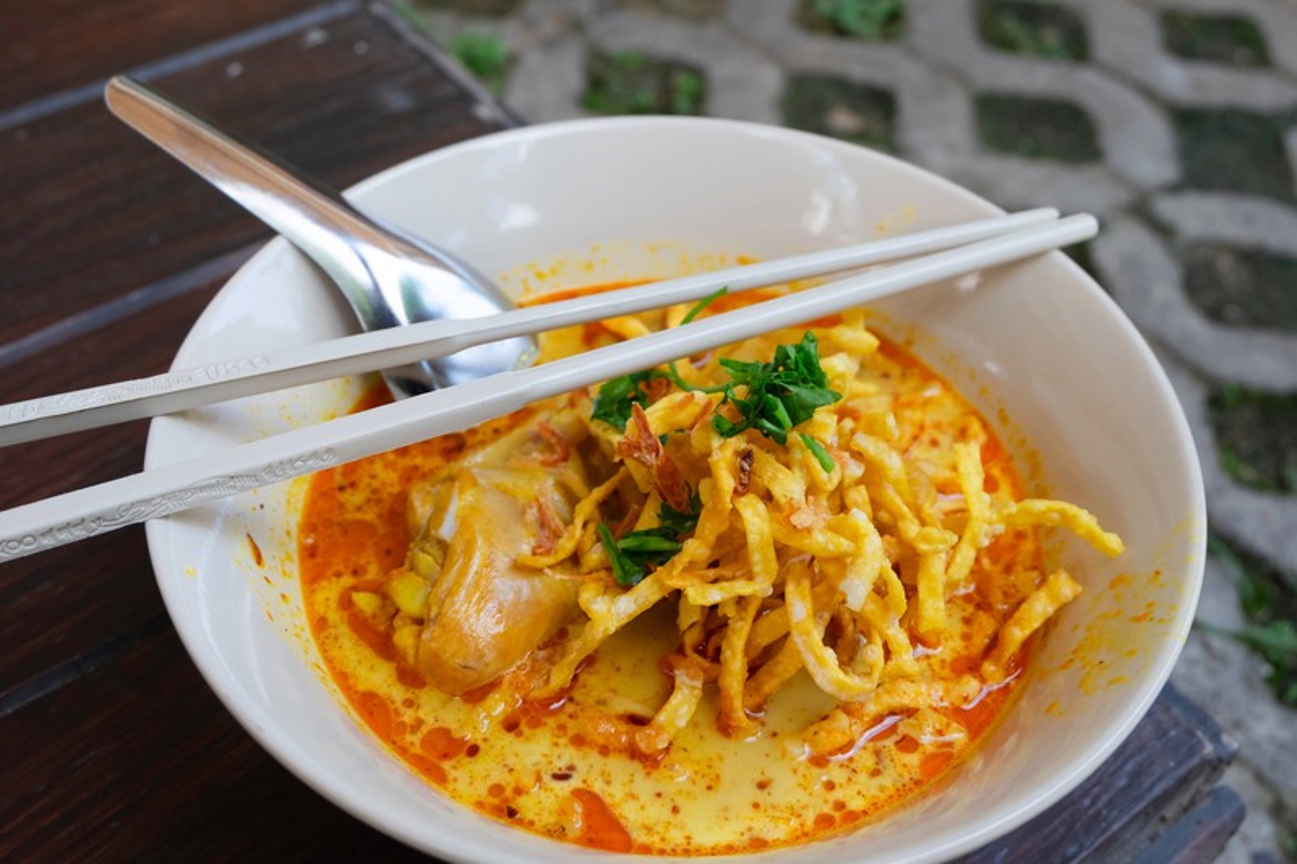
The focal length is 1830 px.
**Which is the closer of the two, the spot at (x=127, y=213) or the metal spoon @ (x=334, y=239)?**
the metal spoon @ (x=334, y=239)

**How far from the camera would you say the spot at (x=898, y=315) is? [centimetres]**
38.7 centimetres

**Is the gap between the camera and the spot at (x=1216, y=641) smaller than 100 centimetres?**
yes

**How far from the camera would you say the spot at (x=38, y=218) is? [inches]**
16.0 inches

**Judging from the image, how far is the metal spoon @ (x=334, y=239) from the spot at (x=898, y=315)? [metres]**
0.120 metres

